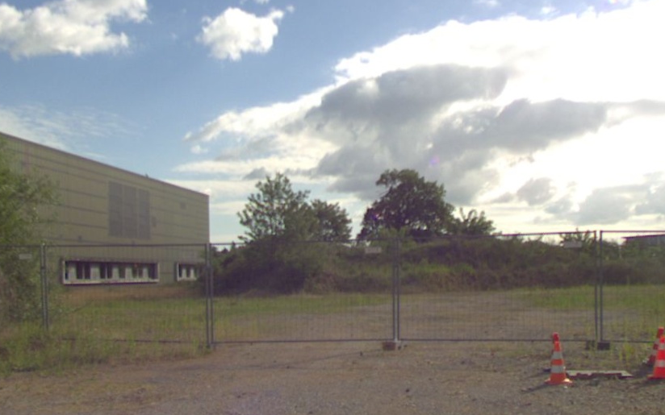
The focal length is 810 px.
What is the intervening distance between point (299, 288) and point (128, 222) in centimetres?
2240

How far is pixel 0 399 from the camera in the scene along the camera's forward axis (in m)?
9.41

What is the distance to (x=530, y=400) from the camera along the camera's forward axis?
878 cm

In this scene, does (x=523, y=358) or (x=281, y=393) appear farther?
(x=523, y=358)

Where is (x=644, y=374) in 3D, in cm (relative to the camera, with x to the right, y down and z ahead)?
(400, 210, 1039)

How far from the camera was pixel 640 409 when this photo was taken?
8.21 metres

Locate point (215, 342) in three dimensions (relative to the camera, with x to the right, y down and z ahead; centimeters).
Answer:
(-231, 259, 1551)

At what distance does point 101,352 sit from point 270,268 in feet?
132

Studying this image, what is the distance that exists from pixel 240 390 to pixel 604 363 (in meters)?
5.33

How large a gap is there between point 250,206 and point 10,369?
4281 centimetres

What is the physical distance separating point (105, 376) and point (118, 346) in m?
3.14

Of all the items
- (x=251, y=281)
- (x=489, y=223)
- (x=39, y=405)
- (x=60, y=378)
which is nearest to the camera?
(x=39, y=405)

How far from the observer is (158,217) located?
2949 inches

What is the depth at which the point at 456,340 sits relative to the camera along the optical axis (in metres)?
16.3

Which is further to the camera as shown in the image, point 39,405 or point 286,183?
point 286,183

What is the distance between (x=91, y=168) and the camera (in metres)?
61.6

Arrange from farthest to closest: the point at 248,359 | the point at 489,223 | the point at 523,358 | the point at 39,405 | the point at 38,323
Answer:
the point at 489,223 > the point at 38,323 > the point at 248,359 > the point at 523,358 > the point at 39,405

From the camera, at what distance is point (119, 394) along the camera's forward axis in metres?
9.87

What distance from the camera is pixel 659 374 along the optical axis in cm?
988

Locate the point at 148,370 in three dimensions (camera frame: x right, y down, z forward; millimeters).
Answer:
(-2893, 2482, 12378)

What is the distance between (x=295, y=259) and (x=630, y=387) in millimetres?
46595

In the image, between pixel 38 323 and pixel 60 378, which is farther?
pixel 38 323

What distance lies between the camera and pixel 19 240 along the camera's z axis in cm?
2233
